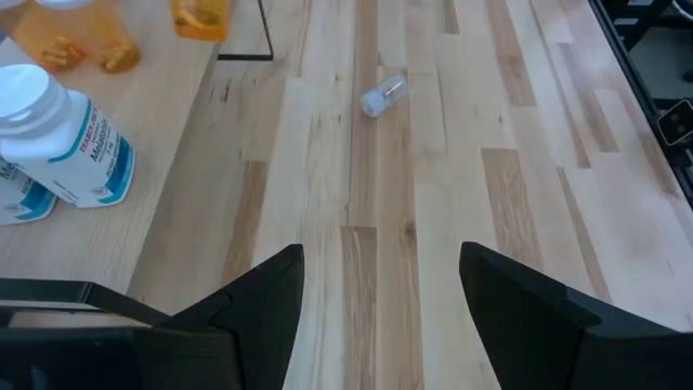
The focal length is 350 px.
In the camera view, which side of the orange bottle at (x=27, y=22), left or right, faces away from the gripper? left
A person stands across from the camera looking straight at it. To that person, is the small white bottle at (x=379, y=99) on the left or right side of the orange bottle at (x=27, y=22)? left
